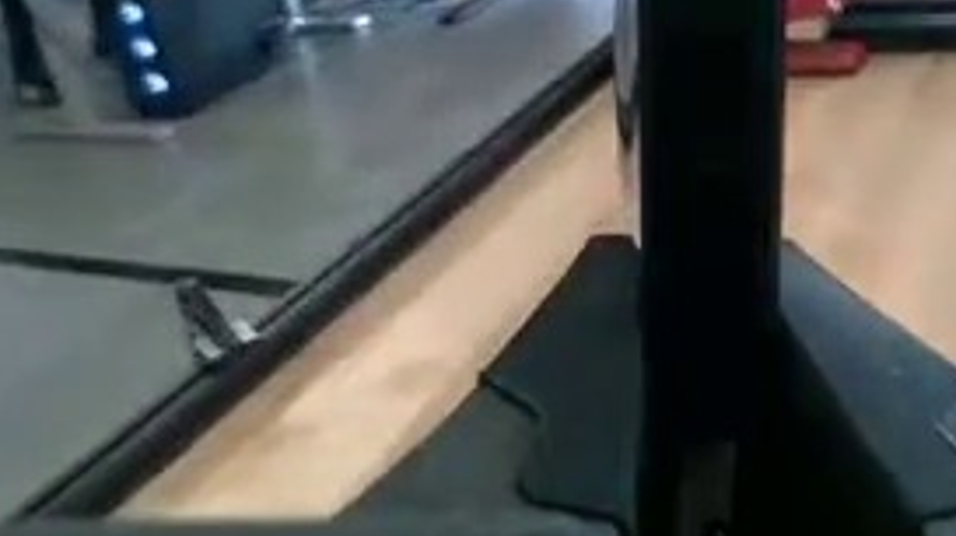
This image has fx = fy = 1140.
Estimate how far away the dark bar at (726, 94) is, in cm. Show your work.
True size ≈ 1.0 cm
Edges: (639, 94), (782, 94)
Apparent size = 782 − 639 = 143 px
Distance from the camera = focal length × true size / apparent size = 1140 × 1.0 / 143 = 8.0 cm
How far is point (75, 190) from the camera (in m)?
3.272
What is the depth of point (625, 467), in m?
0.064
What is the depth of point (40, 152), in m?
3.666
